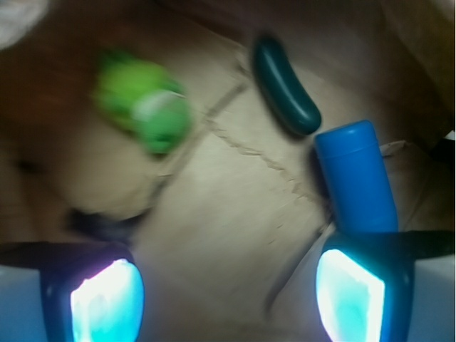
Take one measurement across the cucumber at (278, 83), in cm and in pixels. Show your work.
Actual size ≈ 7.2 cm
Endpoints: (256, 42), (308, 135)
Size in pixels = √((308 - 256)² + (135 - 42)²) = 107 px
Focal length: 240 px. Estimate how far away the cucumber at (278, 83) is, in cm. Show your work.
Depth = focal length · actual size / size in pixels = 240 · 7.2 / 107 = 16.1 cm
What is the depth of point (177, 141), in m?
0.15
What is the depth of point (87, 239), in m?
0.16
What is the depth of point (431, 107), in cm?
14.2
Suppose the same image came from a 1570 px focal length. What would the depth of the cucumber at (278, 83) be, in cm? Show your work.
Depth = focal length · actual size / size in pixels = 1570 · 7.2 / 107 = 105.6 cm
